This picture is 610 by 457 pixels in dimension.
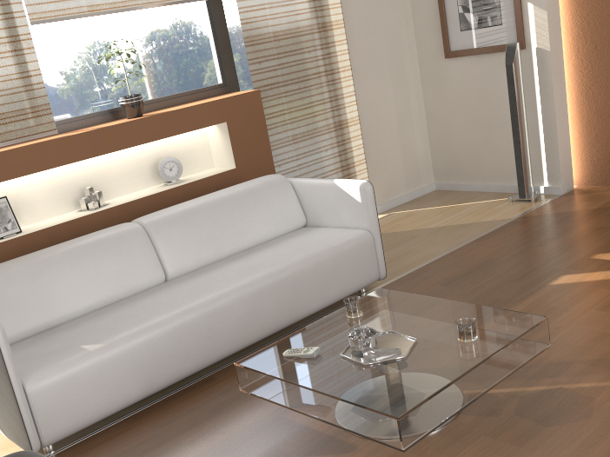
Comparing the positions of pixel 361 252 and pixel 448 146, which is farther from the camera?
pixel 448 146

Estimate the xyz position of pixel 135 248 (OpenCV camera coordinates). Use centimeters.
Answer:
(-91, 11, 411)

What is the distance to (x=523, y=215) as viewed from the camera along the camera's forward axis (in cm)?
551

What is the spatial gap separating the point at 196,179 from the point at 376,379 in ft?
8.68

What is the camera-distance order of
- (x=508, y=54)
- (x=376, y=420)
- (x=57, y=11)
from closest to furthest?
(x=376, y=420)
(x=57, y=11)
(x=508, y=54)

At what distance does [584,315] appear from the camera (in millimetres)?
3690

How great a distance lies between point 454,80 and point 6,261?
12.8ft

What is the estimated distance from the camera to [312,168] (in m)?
5.80

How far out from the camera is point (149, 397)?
3.68 metres

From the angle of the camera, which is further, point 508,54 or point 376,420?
point 508,54

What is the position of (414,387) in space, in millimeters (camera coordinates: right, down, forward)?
(381, 552, 2648)

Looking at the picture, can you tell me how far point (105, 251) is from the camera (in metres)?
4.02

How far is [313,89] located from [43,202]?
2.17 meters

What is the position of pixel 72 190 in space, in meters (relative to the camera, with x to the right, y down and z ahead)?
(-1.43, -0.23, 4.74)

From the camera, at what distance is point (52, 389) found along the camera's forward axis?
3205 millimetres

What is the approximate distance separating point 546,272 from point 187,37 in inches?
112

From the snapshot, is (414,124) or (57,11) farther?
(414,124)

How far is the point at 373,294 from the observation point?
363 cm

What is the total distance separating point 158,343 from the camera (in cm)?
353

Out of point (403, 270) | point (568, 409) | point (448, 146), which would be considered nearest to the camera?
point (568, 409)

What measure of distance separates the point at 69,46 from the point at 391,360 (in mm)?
3044

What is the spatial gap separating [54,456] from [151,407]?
1.61 feet

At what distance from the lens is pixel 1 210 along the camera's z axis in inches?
170
